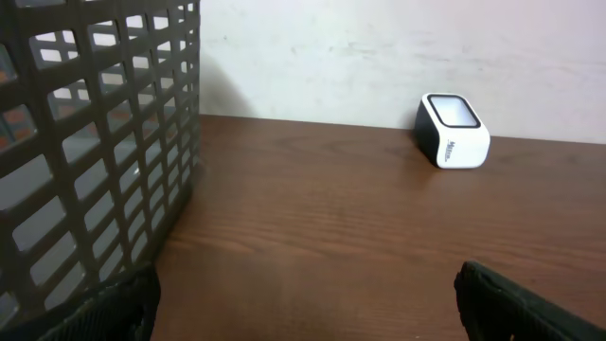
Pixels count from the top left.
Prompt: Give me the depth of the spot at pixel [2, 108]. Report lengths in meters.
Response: 0.112 meters

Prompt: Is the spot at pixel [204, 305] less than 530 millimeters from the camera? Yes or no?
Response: yes

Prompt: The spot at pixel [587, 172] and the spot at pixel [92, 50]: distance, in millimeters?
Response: 691 millimeters

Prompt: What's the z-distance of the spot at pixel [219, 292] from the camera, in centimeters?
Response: 27.3 centimeters

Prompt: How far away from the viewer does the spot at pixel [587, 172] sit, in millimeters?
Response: 515 millimeters

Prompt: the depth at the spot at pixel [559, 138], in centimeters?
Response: 61.9 centimeters

